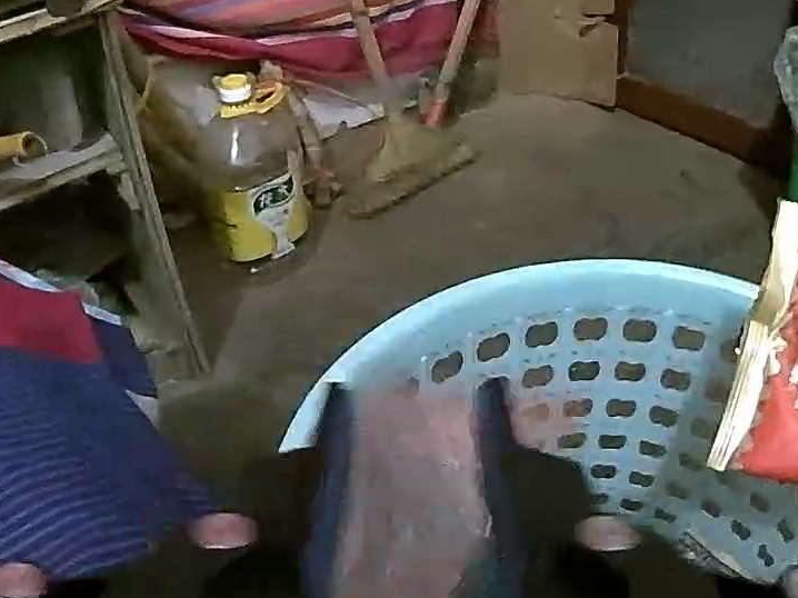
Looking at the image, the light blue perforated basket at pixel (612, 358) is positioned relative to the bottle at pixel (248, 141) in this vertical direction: down.
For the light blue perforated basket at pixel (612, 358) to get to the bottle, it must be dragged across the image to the left.
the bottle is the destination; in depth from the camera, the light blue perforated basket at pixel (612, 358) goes farther
